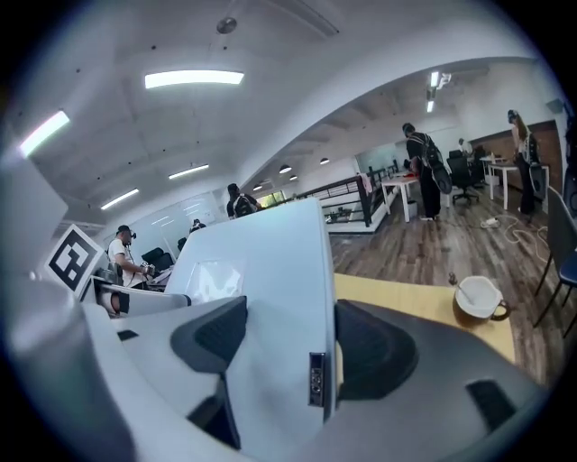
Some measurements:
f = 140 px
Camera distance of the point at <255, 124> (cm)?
311.5 centimetres

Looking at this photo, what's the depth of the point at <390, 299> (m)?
0.292 metres

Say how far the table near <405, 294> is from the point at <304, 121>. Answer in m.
3.032 metres

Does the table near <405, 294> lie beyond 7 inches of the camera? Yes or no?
yes

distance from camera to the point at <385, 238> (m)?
1.881 metres

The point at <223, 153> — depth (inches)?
179.1 inches

